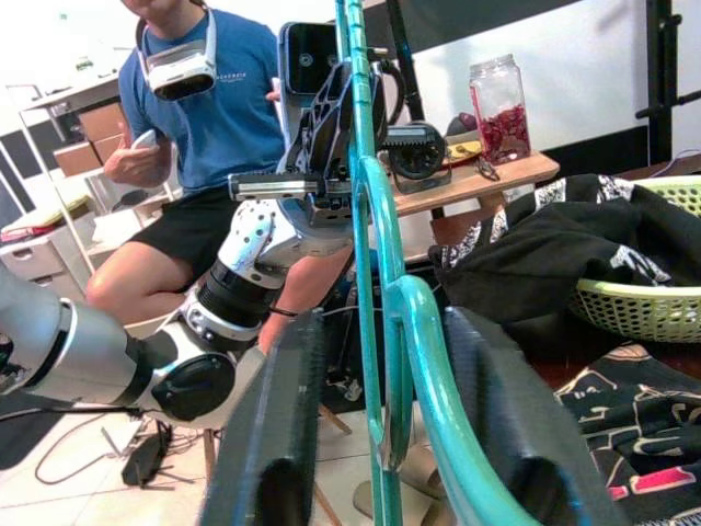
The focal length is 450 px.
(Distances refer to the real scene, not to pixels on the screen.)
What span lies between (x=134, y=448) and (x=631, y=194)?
168.1 centimetres

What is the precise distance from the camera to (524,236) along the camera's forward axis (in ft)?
1.530

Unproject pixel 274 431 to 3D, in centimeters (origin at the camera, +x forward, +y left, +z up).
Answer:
(6.6, 1.2, -2.6)

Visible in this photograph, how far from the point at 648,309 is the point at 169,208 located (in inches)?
36.44

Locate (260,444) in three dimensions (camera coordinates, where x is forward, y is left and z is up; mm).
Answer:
(65, 13, -28)

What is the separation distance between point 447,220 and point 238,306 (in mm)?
680

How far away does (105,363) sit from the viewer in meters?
0.301

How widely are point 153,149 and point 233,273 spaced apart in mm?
820

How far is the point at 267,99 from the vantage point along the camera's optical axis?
0.996 m

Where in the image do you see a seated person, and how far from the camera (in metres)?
[209, 132], 0.986 metres

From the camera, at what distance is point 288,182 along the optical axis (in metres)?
0.204

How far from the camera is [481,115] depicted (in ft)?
3.644

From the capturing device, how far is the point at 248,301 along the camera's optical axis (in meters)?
0.349

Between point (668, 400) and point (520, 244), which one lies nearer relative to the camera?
point (668, 400)

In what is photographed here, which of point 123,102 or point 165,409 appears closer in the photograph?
point 165,409

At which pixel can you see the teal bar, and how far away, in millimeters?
(422, 330), 85 millimeters

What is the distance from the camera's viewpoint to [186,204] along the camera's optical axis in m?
1.004

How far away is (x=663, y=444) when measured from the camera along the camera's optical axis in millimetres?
311

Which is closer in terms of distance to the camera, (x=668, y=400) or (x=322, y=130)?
(x=322, y=130)
